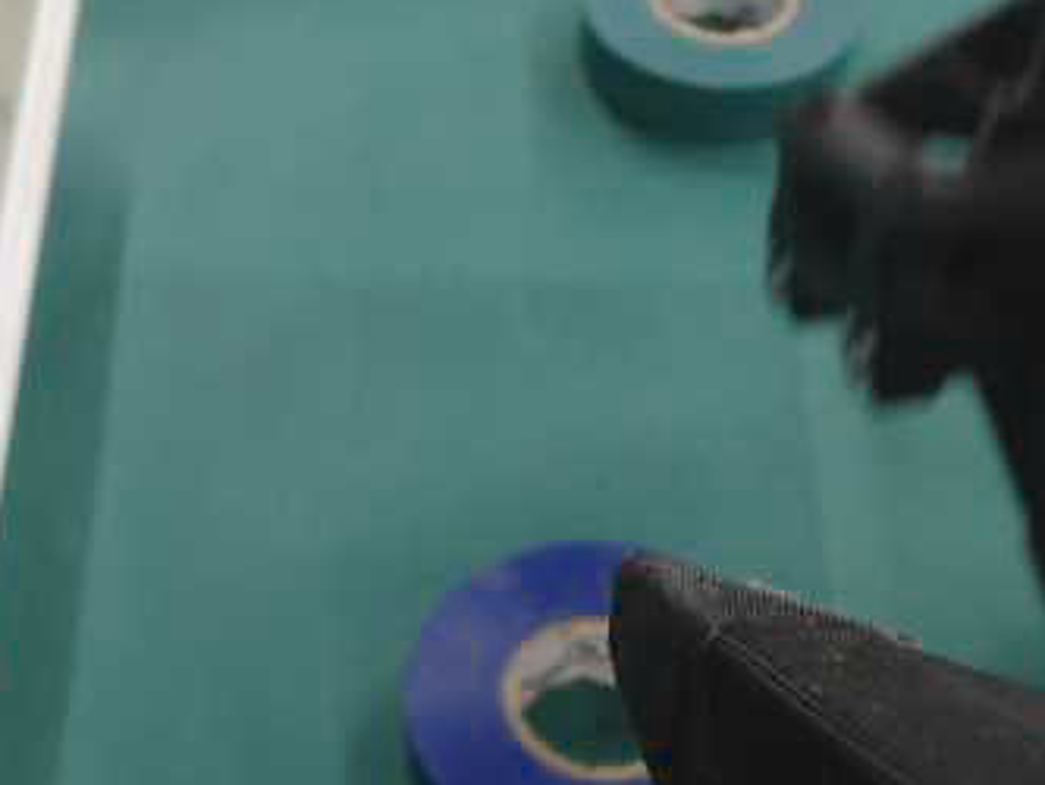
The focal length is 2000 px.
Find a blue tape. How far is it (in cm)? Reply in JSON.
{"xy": [704, 86], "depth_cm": 49.6}
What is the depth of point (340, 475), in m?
0.45
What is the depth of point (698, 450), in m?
0.45
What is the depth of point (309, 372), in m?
0.47
